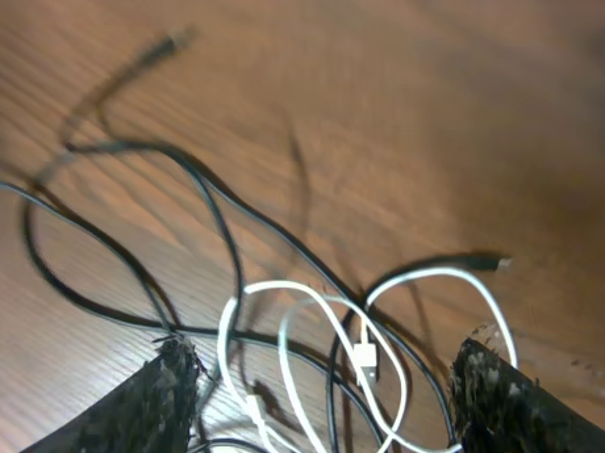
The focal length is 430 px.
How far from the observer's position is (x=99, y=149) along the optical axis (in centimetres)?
32.0

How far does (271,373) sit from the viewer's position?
0.928ft

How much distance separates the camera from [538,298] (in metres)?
0.270

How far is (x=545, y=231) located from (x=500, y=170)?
50 millimetres

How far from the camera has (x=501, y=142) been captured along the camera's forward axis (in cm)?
28.7

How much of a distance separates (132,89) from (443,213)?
9.66 inches

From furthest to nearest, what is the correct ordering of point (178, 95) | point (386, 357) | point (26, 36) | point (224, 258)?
1. point (26, 36)
2. point (178, 95)
3. point (224, 258)
4. point (386, 357)

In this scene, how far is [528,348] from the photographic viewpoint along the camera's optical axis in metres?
0.267

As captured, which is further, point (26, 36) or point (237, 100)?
point (26, 36)

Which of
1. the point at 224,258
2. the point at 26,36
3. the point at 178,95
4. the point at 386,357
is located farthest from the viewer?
the point at 26,36

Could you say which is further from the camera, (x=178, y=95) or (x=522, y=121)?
(x=178, y=95)

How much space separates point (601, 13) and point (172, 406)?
14.36 inches

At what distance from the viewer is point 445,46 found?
302mm

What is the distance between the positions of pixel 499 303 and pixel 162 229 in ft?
0.769

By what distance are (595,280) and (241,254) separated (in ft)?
0.765

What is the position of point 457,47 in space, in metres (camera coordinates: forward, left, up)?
(0.301, -0.111, 0.128)

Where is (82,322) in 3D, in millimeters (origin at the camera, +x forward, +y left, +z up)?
(303, 155, -68)

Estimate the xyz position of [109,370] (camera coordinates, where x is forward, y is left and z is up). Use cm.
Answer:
(29.5, 13.2, -10.0)

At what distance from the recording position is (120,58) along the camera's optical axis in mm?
329

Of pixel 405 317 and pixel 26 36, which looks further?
pixel 26 36

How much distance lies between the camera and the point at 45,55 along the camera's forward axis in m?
0.336

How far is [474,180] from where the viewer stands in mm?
286

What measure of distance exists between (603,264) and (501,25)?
17.9 centimetres
